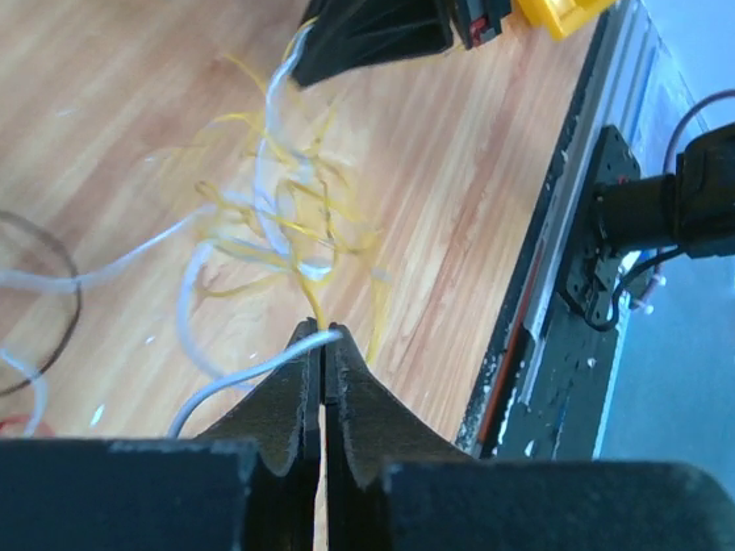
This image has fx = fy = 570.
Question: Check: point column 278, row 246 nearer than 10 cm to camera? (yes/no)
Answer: no

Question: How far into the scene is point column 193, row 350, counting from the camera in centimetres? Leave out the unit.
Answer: 26.2

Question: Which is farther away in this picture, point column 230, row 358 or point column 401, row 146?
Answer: point column 401, row 146

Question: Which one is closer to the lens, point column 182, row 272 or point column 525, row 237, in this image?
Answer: point column 182, row 272

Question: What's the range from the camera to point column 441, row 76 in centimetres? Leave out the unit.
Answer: 40.8

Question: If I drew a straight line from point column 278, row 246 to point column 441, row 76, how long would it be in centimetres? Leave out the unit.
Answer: 19.4

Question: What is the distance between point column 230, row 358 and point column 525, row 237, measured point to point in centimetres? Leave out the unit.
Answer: 27.8

